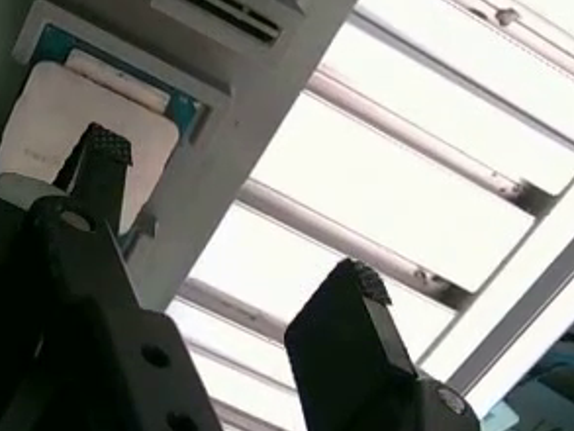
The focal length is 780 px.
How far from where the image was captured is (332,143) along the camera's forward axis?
23.8 centimetres

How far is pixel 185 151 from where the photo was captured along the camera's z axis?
22.6 cm

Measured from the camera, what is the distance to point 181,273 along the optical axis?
0.803 feet

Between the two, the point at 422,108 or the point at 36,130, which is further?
the point at 422,108

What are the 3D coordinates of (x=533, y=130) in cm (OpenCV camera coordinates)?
(7.2, -2.5, 24.6)

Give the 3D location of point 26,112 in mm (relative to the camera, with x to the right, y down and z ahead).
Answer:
(-69, -28, 202)

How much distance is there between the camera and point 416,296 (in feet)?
0.872

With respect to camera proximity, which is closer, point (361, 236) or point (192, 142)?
point (192, 142)

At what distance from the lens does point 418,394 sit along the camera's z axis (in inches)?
4.97

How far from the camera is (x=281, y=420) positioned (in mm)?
285

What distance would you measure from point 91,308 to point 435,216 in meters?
0.177

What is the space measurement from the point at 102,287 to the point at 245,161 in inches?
5.30

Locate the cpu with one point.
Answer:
(71, 138)

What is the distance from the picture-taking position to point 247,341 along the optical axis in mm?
268

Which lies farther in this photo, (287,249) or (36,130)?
(287,249)

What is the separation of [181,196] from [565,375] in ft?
3.985

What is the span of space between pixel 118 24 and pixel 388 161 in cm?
9.0

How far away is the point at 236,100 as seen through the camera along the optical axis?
222mm
